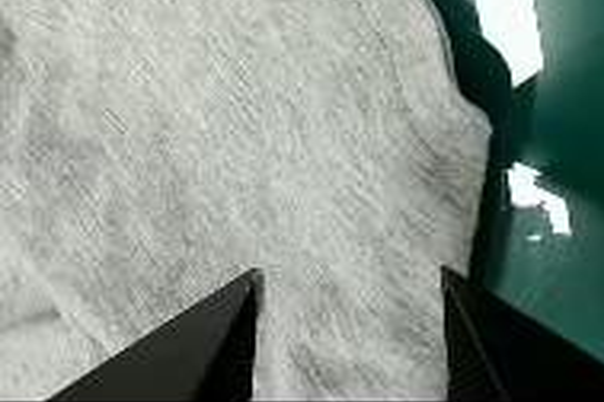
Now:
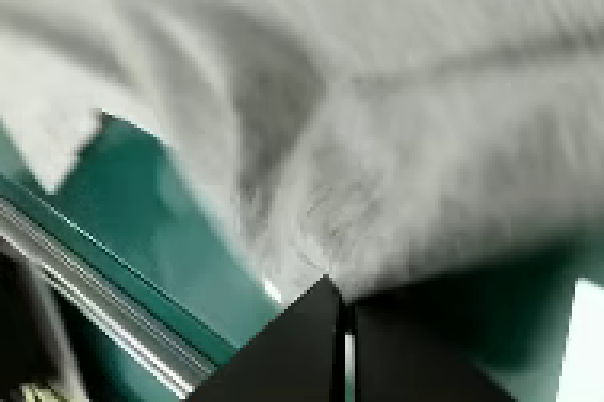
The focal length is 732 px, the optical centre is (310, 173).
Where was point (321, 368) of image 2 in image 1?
on the gripper
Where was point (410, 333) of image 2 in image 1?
on the gripper
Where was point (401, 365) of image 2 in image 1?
on the gripper
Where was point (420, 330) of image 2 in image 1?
on the gripper
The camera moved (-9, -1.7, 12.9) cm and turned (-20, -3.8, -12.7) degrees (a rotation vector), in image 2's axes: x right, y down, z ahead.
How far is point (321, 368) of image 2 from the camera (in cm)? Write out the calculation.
In image 1: it moves with the camera, so can't triangulate
Estimated depth ≈ 12.5 cm
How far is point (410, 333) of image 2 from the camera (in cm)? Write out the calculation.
In image 1: it moves with the camera, so can't triangulate
Estimated depth ≈ 13.2 cm
